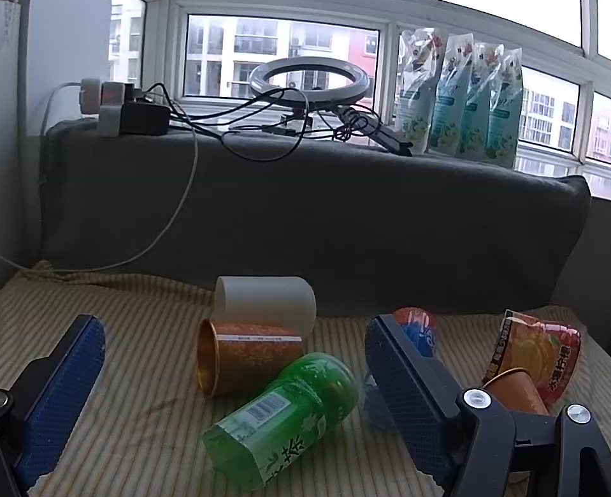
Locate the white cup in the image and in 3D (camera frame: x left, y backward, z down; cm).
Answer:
(265, 300), at (3.8, -38.0, 5.1)

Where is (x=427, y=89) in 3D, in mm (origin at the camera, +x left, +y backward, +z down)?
(-220, -619, -265)

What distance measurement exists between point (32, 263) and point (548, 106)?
5.442 ft

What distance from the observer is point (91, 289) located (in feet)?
1.474

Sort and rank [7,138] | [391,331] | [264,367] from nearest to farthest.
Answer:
[391,331] → [264,367] → [7,138]

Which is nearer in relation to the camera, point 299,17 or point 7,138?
point 7,138

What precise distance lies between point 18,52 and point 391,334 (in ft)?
1.928

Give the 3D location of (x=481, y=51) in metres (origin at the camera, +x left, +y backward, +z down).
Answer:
(-0.347, -0.616, -0.349)

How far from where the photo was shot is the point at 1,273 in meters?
0.428

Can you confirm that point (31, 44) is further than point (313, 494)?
Yes

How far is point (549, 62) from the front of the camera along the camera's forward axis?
45.33 inches

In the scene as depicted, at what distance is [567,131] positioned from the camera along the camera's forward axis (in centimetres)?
127.5

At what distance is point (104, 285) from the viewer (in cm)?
47.4

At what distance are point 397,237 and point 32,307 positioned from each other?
47.0cm

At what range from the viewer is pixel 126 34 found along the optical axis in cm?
88.4

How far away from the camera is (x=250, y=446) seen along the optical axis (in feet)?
0.743

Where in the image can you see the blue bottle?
[415, 329]

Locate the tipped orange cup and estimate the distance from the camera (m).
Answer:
(250, 355), 0.314 m

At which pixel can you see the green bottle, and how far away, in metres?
(285, 418), 0.253 metres

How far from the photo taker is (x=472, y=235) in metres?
0.526

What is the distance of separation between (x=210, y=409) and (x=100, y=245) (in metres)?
0.295
